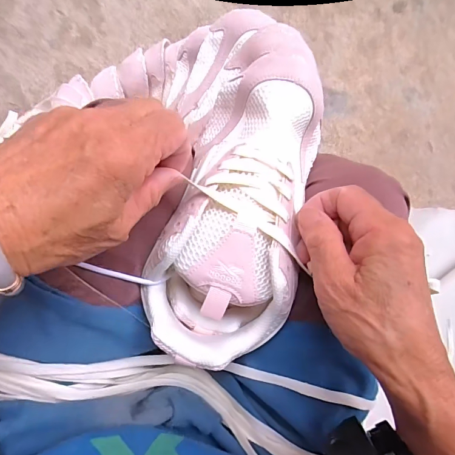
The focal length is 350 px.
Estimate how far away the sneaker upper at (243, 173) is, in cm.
26.6
